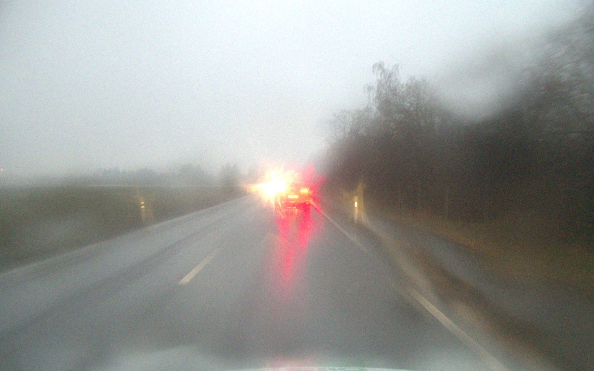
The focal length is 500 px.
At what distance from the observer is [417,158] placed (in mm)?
29604

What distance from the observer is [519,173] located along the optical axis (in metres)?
18.1

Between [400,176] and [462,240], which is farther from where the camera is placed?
[400,176]

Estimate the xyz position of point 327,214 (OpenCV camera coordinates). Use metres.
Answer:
(1.23, 1.49, 24.31)

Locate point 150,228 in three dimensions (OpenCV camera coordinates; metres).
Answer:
(-5.41, 1.57, 17.87)

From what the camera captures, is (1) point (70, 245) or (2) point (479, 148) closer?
(1) point (70, 245)

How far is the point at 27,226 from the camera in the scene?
93.2ft

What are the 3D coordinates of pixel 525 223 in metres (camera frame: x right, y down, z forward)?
(8.30, 1.46, 18.52)

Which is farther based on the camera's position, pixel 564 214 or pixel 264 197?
pixel 264 197

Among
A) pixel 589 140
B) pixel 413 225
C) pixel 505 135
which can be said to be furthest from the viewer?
pixel 413 225

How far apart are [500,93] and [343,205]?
7569 millimetres

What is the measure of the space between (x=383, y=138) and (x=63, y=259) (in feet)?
76.1

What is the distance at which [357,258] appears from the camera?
2036 cm

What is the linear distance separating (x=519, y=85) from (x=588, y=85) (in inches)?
116

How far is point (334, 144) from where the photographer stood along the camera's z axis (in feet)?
197

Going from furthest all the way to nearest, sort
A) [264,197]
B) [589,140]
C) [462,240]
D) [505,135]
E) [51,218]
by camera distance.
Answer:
[51,218] > [264,197] > [505,135] > [462,240] > [589,140]

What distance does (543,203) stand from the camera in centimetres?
1595

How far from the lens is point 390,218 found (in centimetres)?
2591

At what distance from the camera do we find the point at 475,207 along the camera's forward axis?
2264 centimetres

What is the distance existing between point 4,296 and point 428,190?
84.8 ft

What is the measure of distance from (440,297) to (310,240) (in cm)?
1716

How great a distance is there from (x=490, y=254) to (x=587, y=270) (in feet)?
9.87

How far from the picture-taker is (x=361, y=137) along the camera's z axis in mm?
52330
